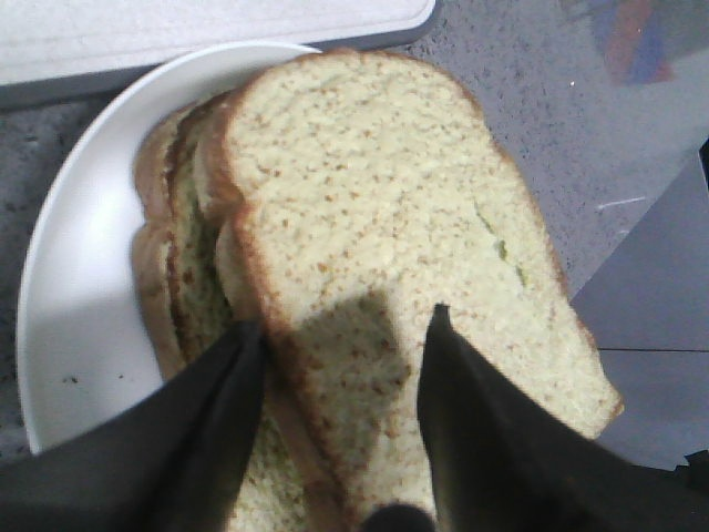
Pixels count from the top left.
Q1. Say the depth of the spot at (338,456). [inches] Answer in JSON.
A1. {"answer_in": 5.2}

Q2. Depth to the spot at (157,178), please. [inches] Answer in JSON.
A2. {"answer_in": 5.9}

Q3. From the spot at (271,295), how far is the spot at (338,456) (inches)? Answer in JSON.
A3. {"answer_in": 1.6}

Q4. Looking at this photo, what's the depth of the spot at (171,157) (inches)? Answer in JSON.
A4. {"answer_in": 5.9}

